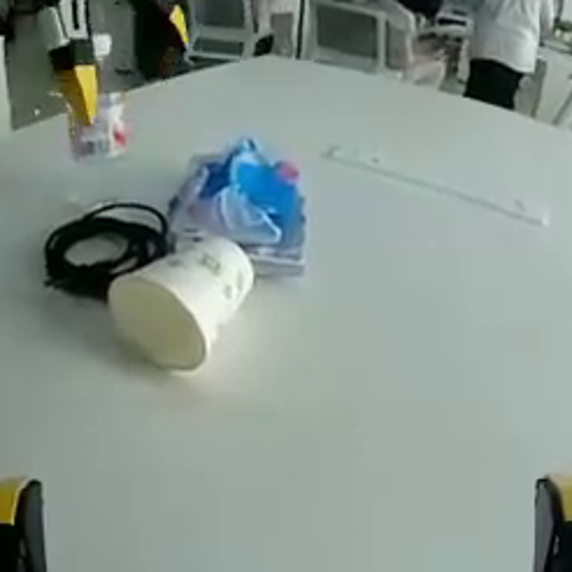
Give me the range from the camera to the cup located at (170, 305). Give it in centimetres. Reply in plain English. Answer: Relative to the camera, the cup located at (170, 305) sits at a depth of 28.5cm.
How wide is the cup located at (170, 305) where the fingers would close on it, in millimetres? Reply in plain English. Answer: Edge to edge, the cup located at (170, 305) spans 60mm.
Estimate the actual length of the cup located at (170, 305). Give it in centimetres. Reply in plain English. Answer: Along its longest axis, the cup located at (170, 305) measures 9.7cm.
